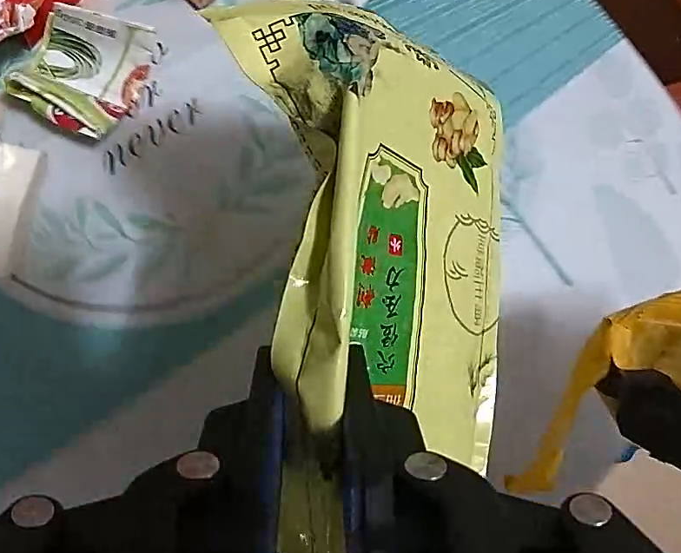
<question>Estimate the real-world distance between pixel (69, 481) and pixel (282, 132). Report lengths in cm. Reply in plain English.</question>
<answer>The distance of pixel (69, 481) from pixel (282, 132) is about 18.1 cm.</answer>
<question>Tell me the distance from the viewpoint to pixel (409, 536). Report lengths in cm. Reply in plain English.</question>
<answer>The distance from the camera to pixel (409, 536) is 7.0 cm.</answer>
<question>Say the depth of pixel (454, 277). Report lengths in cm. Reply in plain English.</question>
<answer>Seen from the camera, pixel (454, 277) lies at a depth of 14.3 cm.</answer>
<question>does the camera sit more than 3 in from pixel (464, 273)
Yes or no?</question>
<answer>Yes.</answer>
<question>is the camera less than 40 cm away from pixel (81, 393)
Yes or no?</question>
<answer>Yes.</answer>
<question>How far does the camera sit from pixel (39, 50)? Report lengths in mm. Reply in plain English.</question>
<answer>In camera coordinates, pixel (39, 50) has a depth of 214 mm.</answer>
